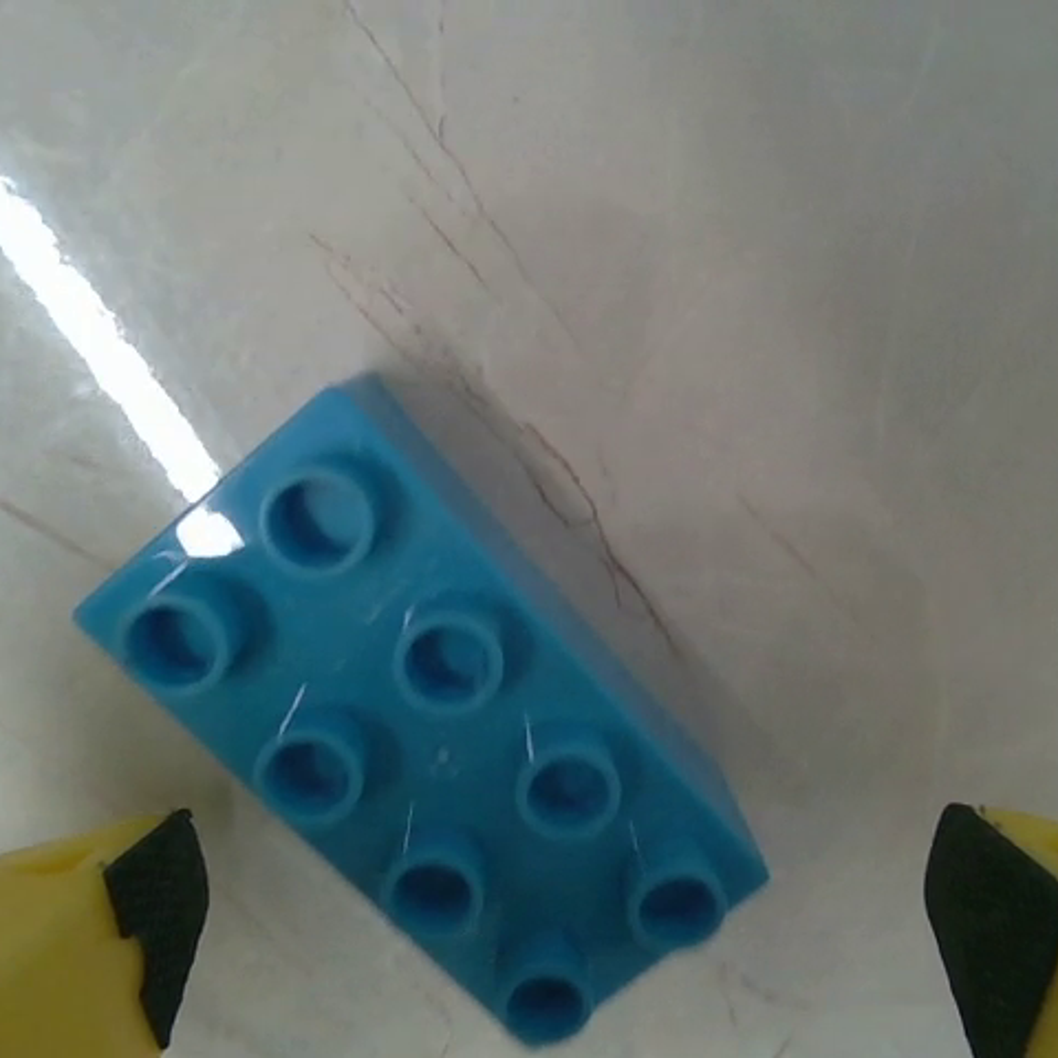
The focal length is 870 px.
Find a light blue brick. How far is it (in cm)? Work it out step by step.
Pixel: (419, 818)
Endpoints: (230, 474), (698, 941)
Size in pixels = √((698 - 230)² + (941 - 474)²) = 661 px
Actual size ≈ 6.1 cm
Distance from the camera = focal length × actual size / size in pixels = 870 × 6.1 / 661 = 8.0 cm
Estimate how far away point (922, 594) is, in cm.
9.8
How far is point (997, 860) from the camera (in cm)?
8.0
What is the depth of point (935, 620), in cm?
9.9
